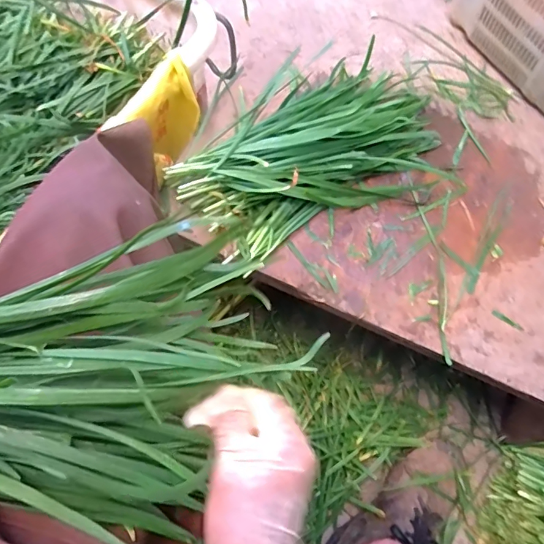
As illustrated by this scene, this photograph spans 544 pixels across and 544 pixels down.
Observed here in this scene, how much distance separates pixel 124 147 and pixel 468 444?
679 millimetres

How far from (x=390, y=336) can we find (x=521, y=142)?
34.7 cm

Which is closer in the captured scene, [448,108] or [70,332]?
[70,332]

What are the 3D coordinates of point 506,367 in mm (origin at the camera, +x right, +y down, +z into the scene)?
(262, 107, 492)

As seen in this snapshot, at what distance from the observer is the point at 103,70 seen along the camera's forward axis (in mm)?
630

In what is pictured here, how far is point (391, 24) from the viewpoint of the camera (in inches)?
41.56

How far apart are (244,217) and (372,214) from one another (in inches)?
6.55

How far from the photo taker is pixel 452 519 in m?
0.68

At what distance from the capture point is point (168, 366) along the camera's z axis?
11.79 inches

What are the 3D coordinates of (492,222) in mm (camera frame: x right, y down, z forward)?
(280, -63, 558)

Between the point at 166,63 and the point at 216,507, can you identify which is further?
the point at 166,63

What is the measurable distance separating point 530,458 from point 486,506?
10.3 centimetres

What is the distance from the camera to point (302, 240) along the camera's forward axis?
0.55 meters

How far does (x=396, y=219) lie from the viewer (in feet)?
1.86

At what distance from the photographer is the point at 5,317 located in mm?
289

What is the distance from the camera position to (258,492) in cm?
26.1

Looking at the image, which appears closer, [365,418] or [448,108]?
[448,108]

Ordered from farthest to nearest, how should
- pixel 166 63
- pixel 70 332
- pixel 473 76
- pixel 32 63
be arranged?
pixel 473 76 → pixel 32 63 → pixel 166 63 → pixel 70 332

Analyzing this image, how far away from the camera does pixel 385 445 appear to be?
69.0cm

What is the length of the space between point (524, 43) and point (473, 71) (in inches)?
4.82

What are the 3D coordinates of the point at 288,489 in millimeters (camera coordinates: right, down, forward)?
(10, 131, 265)

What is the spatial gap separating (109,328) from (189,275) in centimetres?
6.6

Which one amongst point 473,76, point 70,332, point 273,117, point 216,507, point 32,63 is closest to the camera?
point 216,507
